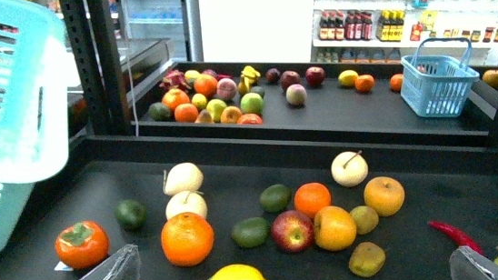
Operator: For a 5.8 in opening, is the orange at 186,233 narrow enough? Write 1 for yes and 0 for no.
Robot: 1
Operator: I'd like the distance from the camera to the orange at 186,233.
Robot: Approximately 25 in.
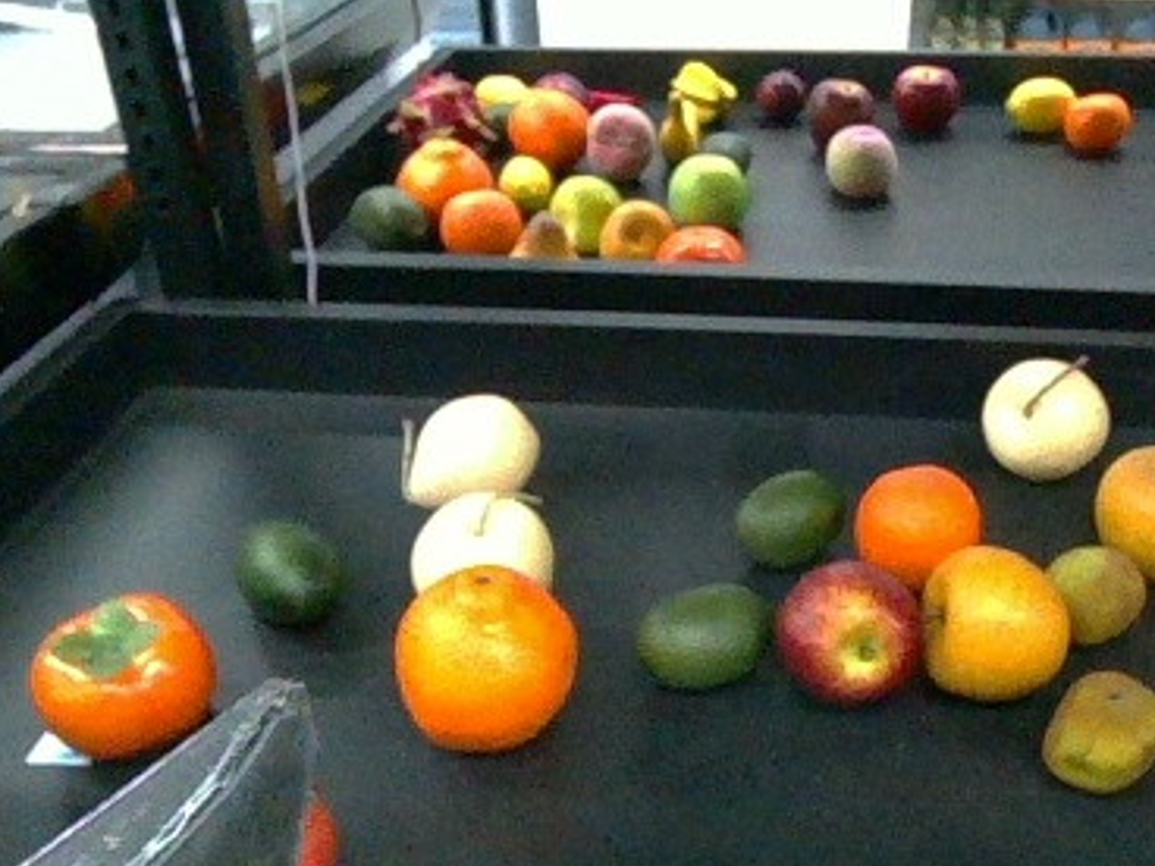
Operator: For a 7 in opening, is the red apple at 845,625 narrow enough? Write 1 for yes and 0 for no.
Robot: 1
Operator: I'd like the distance from the camera to the red apple at 845,625.
Robot: Approximately 27 in.
